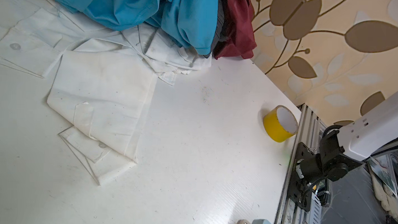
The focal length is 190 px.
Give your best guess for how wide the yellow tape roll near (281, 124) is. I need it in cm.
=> 9.7cm.
